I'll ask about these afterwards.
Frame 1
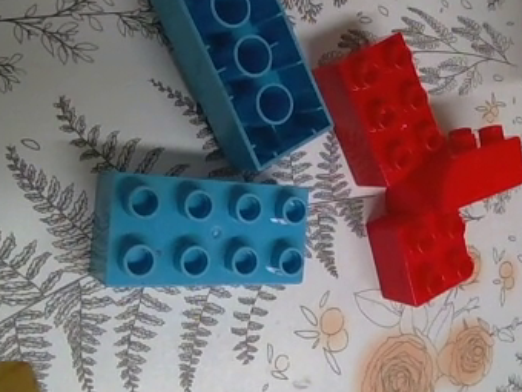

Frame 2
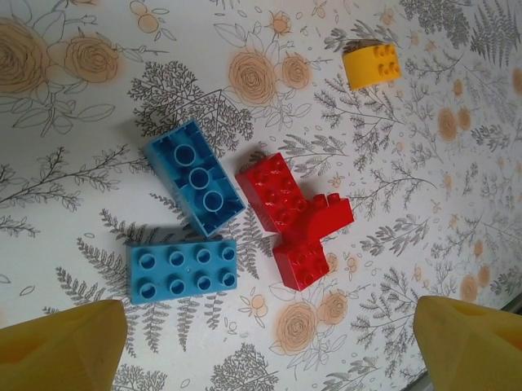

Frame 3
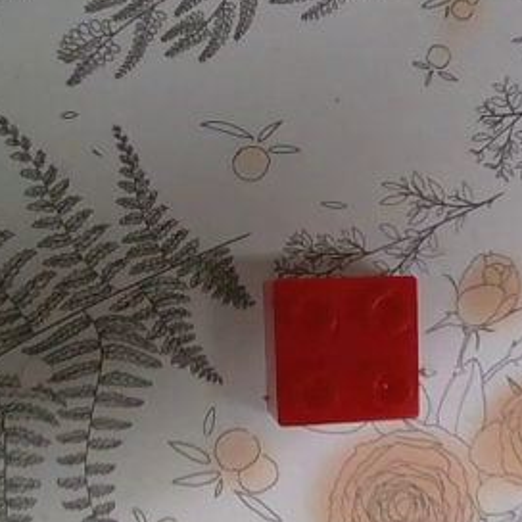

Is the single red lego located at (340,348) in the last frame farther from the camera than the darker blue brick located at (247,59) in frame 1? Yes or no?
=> no
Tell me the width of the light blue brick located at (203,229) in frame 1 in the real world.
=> around 3.1 centimetres
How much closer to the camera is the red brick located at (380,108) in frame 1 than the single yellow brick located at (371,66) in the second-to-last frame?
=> 6.9 centimetres
